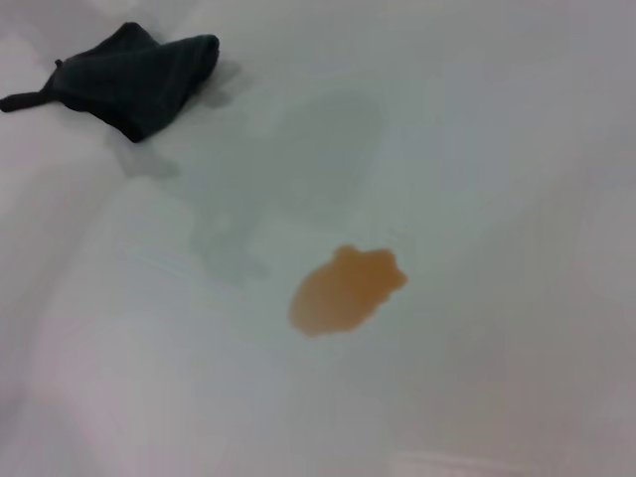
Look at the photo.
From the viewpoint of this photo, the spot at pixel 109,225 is 15.1 inches away.
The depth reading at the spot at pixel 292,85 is 16.6 inches.
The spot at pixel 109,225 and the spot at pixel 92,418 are 4.9 inches apart.
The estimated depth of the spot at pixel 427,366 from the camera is 11.6 inches.
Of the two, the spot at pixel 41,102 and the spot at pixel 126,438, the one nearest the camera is the spot at pixel 126,438.
